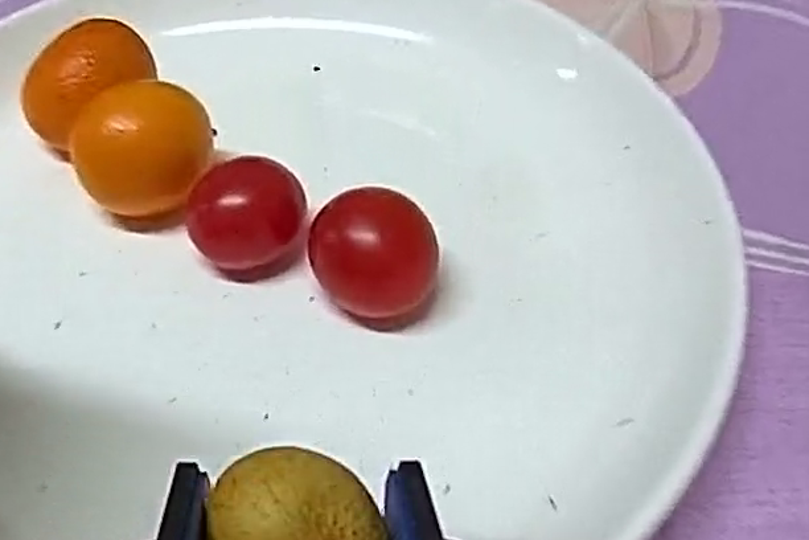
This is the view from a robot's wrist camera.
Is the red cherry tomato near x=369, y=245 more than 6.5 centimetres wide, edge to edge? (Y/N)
N
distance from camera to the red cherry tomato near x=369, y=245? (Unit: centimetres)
~18.3 centimetres
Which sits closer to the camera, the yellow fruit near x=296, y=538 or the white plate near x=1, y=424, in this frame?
The yellow fruit
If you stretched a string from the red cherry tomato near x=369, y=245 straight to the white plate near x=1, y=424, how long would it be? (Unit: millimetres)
~97 millimetres
